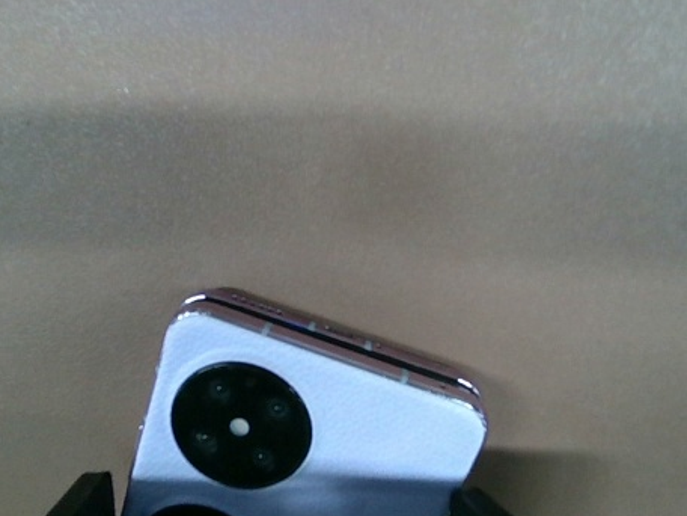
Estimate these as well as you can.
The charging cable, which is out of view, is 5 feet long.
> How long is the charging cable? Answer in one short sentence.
The charging cable is 5 feet long.
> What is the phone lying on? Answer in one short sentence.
The phone is lying on a plain brownish surface.
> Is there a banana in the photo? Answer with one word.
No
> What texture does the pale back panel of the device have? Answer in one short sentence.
It has a fine, leather-like grain.
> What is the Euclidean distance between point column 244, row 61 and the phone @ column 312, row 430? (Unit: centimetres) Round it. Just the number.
8
